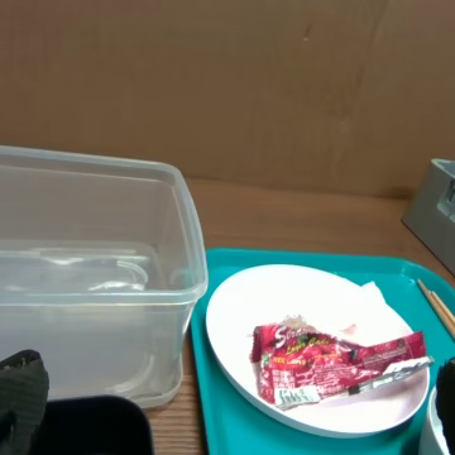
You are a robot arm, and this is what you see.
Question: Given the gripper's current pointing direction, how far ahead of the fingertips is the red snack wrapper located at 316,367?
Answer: The red snack wrapper located at 316,367: 162 mm.

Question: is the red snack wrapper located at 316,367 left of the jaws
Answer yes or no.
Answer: No.

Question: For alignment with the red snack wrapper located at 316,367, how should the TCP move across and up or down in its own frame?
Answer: Go 56 mm right and 158 mm down.

